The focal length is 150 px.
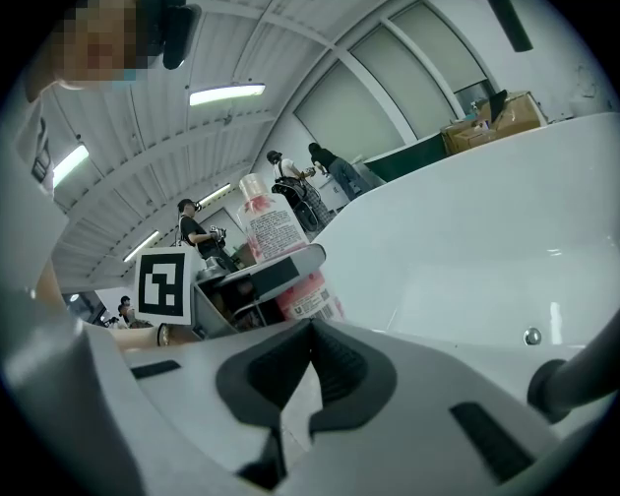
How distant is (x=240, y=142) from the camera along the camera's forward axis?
10.344 feet

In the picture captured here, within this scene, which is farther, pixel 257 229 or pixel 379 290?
pixel 379 290

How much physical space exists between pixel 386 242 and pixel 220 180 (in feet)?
15.390

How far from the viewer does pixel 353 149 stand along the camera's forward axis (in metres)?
2.719

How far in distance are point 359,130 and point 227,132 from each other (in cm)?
277.5

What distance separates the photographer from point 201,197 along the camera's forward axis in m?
3.575

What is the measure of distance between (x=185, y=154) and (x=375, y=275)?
3695 mm

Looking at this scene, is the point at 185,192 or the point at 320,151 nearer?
the point at 320,151

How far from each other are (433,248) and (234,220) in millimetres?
5330

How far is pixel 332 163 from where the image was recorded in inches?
95.33

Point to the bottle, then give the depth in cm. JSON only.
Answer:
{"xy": [275, 232], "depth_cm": 16.1}

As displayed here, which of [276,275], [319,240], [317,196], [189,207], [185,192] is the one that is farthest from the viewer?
[185,192]

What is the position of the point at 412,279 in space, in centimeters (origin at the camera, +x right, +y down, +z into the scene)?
(50.1, 15.7, 63.1)

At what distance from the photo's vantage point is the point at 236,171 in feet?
13.206

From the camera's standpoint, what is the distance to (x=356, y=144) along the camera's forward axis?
2.619 meters

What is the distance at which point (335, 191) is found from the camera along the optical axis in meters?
3.009

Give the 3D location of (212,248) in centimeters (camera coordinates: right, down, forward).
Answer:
(-117.3, 0.7, 159.6)

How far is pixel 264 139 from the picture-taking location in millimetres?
3437
